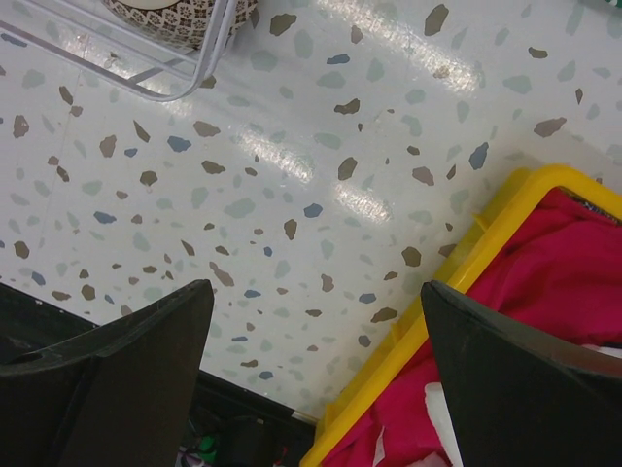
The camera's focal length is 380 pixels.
Estimate the distance between the fingertips and the rack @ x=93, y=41. Use mm. Return JSON.
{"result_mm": 265}

